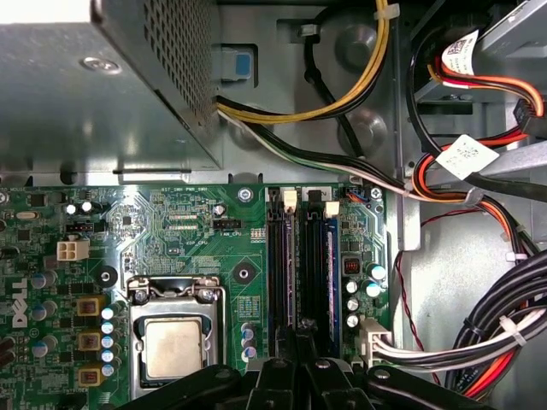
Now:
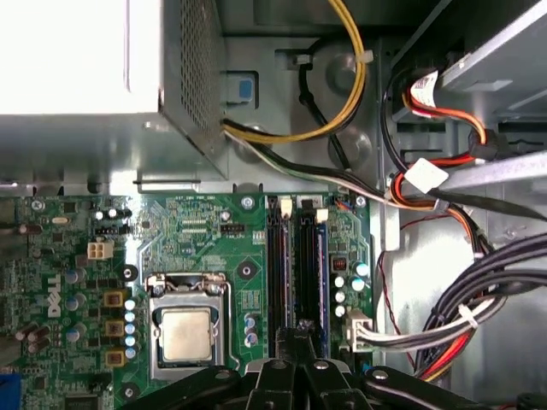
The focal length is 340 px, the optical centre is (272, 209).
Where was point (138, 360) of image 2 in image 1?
[117, 378]
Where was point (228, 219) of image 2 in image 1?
[222, 213]
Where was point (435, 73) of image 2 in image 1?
[474, 33]
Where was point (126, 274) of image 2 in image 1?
[104, 278]
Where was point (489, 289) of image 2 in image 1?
[535, 299]
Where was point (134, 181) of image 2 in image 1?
[114, 170]
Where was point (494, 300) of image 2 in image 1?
[544, 312]
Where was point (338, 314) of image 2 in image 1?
[351, 325]
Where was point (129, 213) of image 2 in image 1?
[108, 206]
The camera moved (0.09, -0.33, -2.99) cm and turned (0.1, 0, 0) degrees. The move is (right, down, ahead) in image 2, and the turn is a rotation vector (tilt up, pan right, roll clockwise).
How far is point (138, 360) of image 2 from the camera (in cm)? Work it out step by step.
Same point in image 1: (117, 378)
Lens distortion: small
Corrected for the turn = (117, 378) rotated by (-0.1, 0, 0) degrees = (117, 379)
Disparity in x = 117 - 138 = -21 px
Pixels from centre = 117 - 272 = -155 px
Depth = (focal length * move right - pixels from centre * move ahead) / disparity = (340 * 0.09 - (-155) * (-2.99)) / (-21) = (30.6 - 463.45) / (-21) = -432.85 / (-21) = 20.6 cm
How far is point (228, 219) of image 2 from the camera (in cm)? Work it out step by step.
Same point in image 1: (222, 213)
Lens distortion: small
Corrected for the turn = (222, 213) rotated by (-0.1, 0, 0) degrees = (222, 214)
Disparity in x = 222 - 228 = -6 px, too small to triangulate
Depth by eye ≈ 21.6 cm
